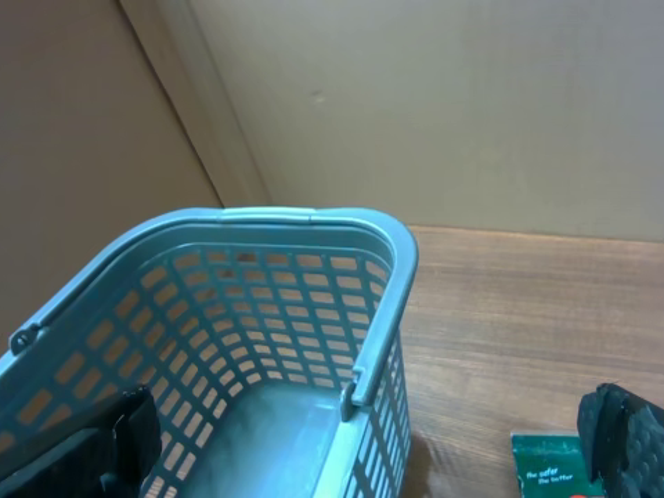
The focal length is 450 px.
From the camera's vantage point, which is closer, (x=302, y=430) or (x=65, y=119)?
(x=302, y=430)

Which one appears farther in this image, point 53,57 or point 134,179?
point 134,179

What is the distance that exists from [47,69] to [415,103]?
46.2cm

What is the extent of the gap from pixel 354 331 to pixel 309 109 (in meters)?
0.425

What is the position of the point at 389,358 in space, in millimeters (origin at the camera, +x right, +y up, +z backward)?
(38, -71, -287)

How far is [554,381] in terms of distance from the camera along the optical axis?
19.76 inches

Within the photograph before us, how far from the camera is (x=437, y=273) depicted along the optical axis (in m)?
0.697

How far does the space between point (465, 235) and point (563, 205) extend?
0.540 ft

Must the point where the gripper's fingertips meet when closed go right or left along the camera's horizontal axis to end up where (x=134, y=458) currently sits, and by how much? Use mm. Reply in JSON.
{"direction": "left", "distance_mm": 47}

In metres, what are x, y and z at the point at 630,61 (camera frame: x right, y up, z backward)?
(0.343, 0.216, -0.481)

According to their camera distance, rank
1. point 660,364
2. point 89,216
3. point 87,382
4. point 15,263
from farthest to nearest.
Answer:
point 89,216, point 15,263, point 660,364, point 87,382

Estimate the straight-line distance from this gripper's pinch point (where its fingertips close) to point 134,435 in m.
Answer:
0.047

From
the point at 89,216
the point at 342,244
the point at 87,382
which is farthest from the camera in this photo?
the point at 89,216

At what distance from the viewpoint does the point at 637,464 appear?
7.5 cm

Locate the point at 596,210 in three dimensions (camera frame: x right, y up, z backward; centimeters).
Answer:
(38.8, 5.6, -62.1)

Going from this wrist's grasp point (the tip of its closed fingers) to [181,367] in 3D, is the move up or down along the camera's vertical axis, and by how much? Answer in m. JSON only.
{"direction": "down", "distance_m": 0.092}

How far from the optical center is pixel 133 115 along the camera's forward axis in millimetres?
670

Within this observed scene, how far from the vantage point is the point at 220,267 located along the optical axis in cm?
45.4

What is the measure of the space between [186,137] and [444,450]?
609 mm

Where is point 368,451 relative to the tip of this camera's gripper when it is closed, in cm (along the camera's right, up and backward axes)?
(1.3, -8.1, -15.8)

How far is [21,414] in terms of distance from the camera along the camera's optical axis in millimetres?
345

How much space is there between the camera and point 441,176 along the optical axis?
706 mm

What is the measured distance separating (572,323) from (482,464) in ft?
0.733

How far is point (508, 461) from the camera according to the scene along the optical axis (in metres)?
0.452

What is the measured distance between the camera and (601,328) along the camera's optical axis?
53.4 centimetres

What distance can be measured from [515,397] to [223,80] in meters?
0.664

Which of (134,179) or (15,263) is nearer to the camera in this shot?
(15,263)
